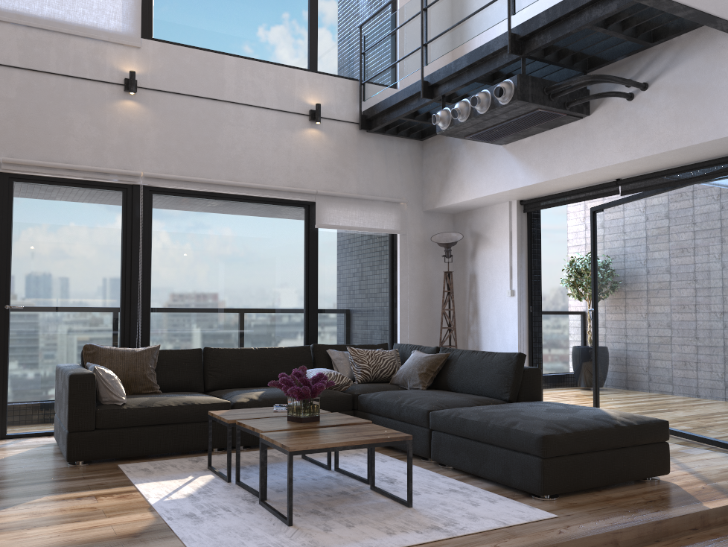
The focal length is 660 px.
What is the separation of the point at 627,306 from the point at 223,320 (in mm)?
3659

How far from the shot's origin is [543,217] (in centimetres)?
4402

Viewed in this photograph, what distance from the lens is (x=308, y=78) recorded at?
639 centimetres

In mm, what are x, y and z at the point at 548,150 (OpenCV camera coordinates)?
(1507, -997, 5409)

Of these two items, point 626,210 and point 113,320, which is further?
point 626,210

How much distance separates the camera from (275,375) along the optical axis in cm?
546

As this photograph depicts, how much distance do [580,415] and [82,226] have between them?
160 inches

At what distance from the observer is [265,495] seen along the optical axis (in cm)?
332

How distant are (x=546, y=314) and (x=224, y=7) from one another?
5776mm

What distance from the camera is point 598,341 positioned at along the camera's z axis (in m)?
6.45

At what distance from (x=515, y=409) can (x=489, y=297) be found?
2663mm

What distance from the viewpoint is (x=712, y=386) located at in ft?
16.3

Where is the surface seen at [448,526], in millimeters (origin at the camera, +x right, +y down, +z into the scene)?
(376, 1124, 2921)

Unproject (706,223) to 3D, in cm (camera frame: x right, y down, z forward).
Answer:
(261, -38, 507)

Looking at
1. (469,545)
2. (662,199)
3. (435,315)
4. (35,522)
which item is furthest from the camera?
(435,315)

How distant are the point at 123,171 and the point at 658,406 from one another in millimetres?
4883

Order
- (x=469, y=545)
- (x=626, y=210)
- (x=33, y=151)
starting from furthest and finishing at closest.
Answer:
(x=626, y=210)
(x=33, y=151)
(x=469, y=545)

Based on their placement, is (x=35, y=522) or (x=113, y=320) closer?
(x=35, y=522)

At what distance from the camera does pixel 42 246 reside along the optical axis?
5.24 m

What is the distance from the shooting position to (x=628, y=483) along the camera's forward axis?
3.73 meters

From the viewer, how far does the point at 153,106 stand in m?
5.65

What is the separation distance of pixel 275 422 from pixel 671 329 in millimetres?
3522

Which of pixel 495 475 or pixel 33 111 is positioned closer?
pixel 495 475
